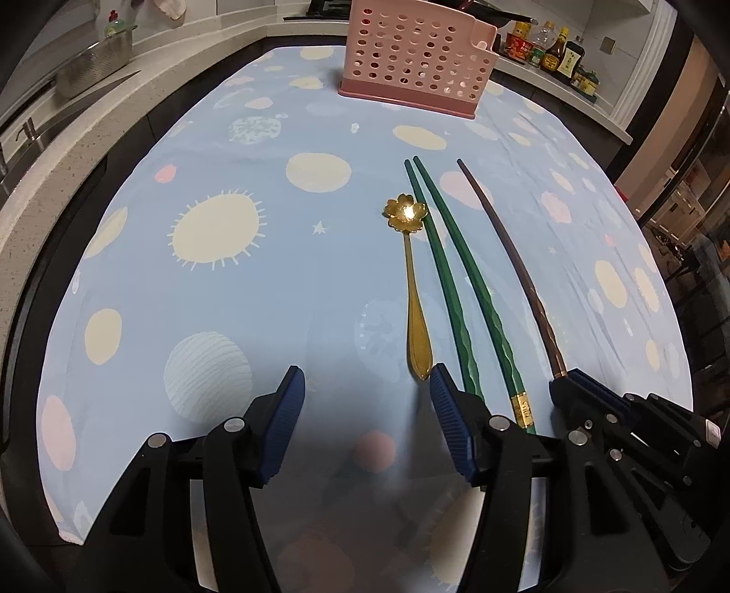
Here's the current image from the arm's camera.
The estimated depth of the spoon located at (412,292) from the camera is 0.154 m.
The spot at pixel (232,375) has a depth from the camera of 0.118 m.
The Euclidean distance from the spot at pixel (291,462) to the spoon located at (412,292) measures 0.107 m.
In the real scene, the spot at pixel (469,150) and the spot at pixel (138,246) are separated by 0.304 m, point to point.
